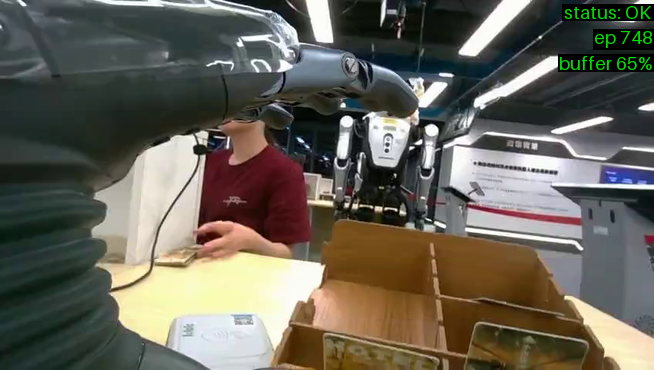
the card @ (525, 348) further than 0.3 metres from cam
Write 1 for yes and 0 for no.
0
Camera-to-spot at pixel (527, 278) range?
0.296 metres
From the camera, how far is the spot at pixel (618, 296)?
1.208 metres
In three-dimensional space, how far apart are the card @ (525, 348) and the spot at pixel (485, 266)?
0.139 metres
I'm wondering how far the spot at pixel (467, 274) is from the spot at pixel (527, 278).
0.052 metres
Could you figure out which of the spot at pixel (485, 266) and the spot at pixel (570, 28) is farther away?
The spot at pixel (570, 28)
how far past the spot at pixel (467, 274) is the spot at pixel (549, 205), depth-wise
4.550 metres
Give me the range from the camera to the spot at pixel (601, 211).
1.260 metres
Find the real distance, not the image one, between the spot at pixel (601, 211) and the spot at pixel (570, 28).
2.314 metres
